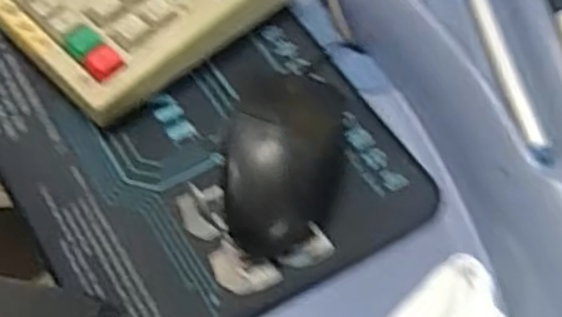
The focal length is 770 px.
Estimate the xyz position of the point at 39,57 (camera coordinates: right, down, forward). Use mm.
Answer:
(-142, -60, 443)

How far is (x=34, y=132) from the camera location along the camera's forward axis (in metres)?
0.43

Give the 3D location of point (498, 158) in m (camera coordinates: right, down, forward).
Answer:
(0.108, 0.000, 0.398)

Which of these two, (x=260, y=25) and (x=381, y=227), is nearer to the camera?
(x=381, y=227)

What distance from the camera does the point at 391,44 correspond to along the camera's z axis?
47.5cm

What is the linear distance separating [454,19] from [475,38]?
0.050ft

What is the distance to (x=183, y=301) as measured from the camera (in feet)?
1.26

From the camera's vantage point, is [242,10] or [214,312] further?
[242,10]

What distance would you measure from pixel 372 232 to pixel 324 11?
0.16 m

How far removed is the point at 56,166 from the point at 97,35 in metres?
0.08

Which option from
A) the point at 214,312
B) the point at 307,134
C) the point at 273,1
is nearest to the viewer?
the point at 214,312

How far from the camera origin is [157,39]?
44.0 centimetres

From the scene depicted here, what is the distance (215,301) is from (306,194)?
74mm

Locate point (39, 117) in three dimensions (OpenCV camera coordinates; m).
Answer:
(-0.140, -0.024, 0.440)

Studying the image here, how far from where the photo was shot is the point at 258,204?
1.340ft

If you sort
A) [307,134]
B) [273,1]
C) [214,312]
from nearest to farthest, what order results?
[214,312], [307,134], [273,1]

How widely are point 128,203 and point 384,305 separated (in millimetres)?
143

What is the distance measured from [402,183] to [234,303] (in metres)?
0.12

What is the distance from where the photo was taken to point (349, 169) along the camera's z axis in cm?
43.1

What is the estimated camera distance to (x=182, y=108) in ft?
1.47

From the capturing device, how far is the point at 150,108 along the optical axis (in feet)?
1.46

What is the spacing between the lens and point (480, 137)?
0.41m

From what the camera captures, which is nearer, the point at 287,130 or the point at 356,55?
the point at 287,130
